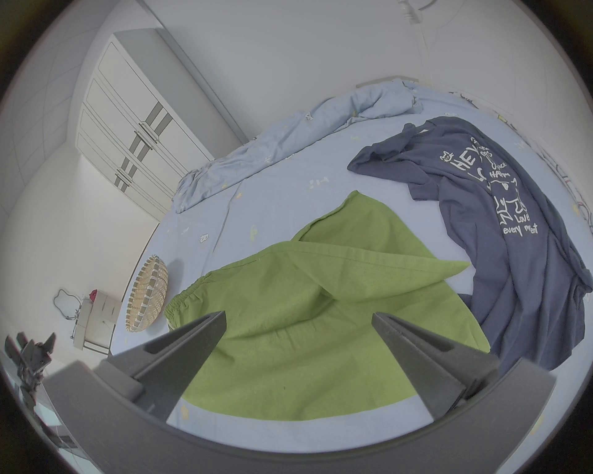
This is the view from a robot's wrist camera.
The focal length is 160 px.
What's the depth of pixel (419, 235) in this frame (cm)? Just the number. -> 19.9
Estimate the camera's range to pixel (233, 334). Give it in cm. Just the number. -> 20.2
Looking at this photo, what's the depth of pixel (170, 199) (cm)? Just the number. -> 145.6
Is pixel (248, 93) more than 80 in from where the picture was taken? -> no
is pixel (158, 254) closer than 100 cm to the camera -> yes
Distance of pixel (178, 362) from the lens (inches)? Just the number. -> 1.8
